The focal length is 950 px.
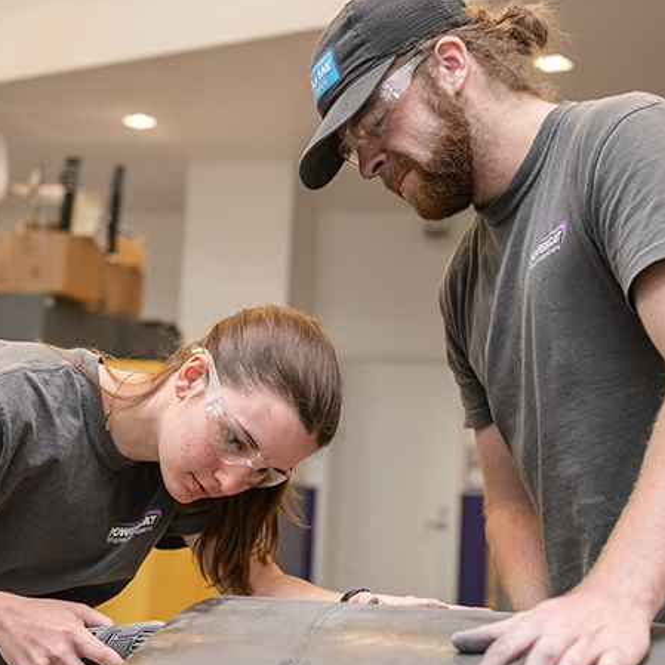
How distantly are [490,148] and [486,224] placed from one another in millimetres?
106

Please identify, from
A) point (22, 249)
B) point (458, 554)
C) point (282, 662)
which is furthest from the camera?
point (458, 554)

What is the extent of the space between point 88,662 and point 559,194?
0.76m

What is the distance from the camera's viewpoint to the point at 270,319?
49.7 inches

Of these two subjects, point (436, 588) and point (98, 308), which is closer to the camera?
point (98, 308)

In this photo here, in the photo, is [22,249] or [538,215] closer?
[538,215]

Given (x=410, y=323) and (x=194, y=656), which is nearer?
(x=194, y=656)

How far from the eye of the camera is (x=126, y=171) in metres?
5.74

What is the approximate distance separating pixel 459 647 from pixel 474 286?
2.20 ft

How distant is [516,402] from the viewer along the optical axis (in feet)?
4.08

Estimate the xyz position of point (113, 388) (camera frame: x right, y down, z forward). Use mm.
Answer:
(-285, 73, 1236)

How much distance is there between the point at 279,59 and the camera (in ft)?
13.2

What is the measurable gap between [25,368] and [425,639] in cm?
60

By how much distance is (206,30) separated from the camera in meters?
3.92

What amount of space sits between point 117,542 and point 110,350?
9.13ft

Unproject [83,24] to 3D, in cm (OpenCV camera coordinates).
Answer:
(-108, -133, 416)

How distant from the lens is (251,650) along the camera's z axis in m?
0.85

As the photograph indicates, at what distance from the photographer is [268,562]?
1450mm

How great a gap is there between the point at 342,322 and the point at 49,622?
5.40 m

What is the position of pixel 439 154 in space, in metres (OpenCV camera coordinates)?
(0.14, -0.23, 1.26)

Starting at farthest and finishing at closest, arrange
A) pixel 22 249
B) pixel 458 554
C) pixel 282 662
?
pixel 458 554 > pixel 22 249 > pixel 282 662

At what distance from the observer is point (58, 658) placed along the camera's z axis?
986mm

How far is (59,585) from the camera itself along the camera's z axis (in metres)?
1.26
